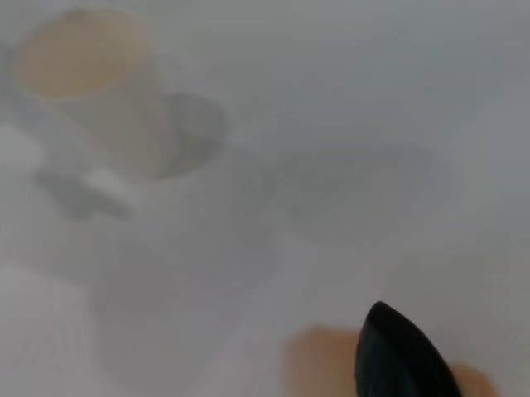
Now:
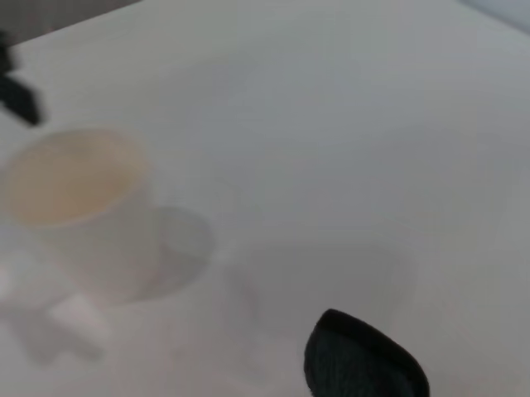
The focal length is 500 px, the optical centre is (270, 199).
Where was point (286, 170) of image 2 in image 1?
[311, 62]
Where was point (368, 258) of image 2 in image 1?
[387, 146]
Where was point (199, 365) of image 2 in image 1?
[225, 239]
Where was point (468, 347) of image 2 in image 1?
[476, 227]
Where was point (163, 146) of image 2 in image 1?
[190, 39]
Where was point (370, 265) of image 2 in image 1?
[389, 153]
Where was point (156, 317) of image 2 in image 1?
[186, 198]
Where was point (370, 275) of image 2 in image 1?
[388, 162]
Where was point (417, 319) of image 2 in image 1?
[430, 202]
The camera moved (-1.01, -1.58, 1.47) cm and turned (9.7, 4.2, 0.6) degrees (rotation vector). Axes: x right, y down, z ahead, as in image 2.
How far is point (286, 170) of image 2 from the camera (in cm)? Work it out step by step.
In image 1: (311, 62)
Lens distortion: small
With the camera's turn undone = (311, 62) rotated by (-9.7, -4.2, -0.6) degrees = (273, 150)
Disparity in y = 150 − 170 = -20 px
Pixels from centre = 150 − 199 = -49 px
Depth = (focal length × move down − pixels from centre × move ahead) ÷ disparity = (500 × (-1.58) − (-49) × 1.47) ÷ (-20) = (-790 − (-72.03)) ÷ (-20) = -717.97 ÷ (-20) = 35.9 cm
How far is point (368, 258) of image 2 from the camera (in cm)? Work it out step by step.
In image 1: (387, 146)
Lens distortion: small
With the camera's turn undone = (387, 146) rotated by (-9.7, -4.2, -0.6) degrees = (348, 230)
Disparity in y = 230 − 258 = -28 px
Pixels from centre = 230 − 199 = 31 px
Depth = (focal length × move down − pixels from centre × move ahead) ÷ disparity = (500 × (-1.58) − 31 × 1.47) ÷ (-28) = (-790 − 45.57) ÷ (-28) = -835.57 ÷ (-28) = 29.8 cm
